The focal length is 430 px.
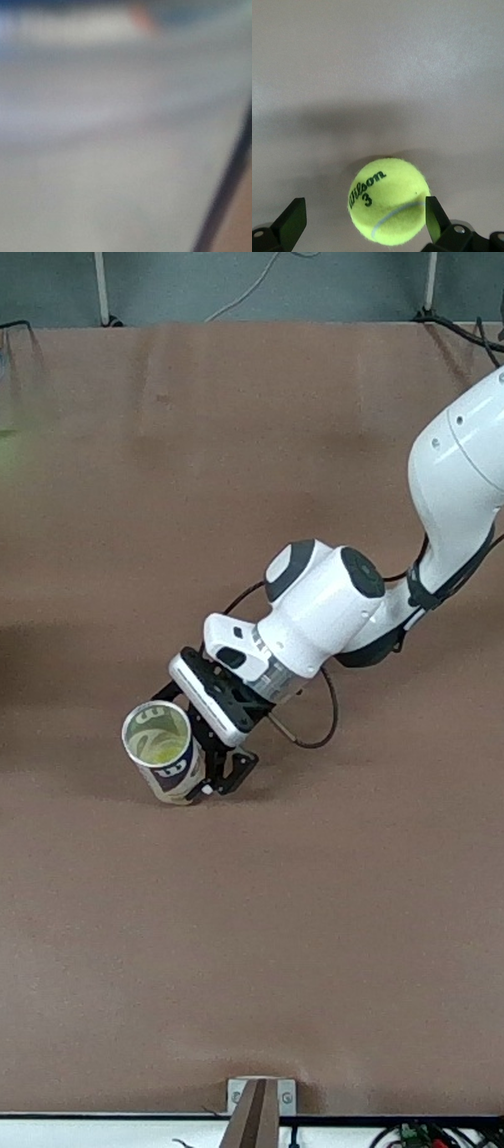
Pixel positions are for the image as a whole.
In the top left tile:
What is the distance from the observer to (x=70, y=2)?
0.849 feet

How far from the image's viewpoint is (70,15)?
10.02 inches

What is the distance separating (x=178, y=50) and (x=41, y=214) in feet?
0.493

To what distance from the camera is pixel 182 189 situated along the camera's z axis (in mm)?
284

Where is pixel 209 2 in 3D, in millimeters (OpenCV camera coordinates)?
(57, -86, 331)

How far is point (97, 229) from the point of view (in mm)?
213

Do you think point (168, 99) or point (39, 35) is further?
point (168, 99)

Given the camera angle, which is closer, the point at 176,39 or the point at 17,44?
the point at 17,44

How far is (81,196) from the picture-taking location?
218 mm

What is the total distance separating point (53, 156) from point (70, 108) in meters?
0.030

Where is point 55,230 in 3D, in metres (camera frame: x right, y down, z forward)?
(-0.033, 0.049, 0.197)

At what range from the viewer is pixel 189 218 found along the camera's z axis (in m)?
0.285

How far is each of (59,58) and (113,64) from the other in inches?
1.33

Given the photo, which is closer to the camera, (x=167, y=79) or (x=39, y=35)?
(x=39, y=35)

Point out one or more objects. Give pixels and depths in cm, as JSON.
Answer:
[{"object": "tube", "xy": [15, 189], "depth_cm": 20.3}]

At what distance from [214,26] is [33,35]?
0.476ft

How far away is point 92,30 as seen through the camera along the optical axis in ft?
0.843

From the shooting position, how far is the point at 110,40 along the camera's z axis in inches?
10.27
